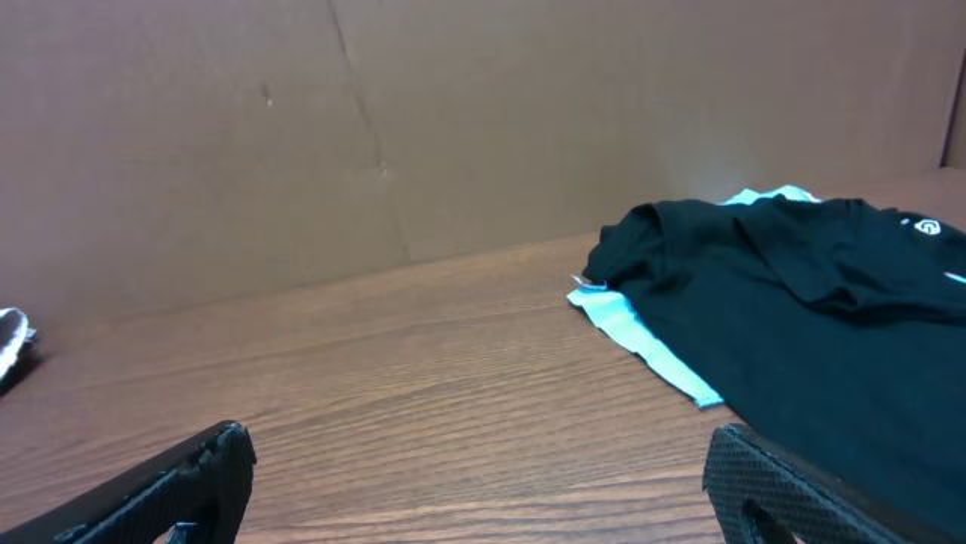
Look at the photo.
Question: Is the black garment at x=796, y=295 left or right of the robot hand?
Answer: Right.

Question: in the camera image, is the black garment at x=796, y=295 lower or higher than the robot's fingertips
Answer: Higher.

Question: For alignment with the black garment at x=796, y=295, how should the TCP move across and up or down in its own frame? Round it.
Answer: Right: 24 cm, down: 10 cm.

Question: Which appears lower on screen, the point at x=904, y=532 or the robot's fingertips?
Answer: The point at x=904, y=532.

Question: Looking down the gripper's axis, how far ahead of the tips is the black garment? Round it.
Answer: 26 cm.

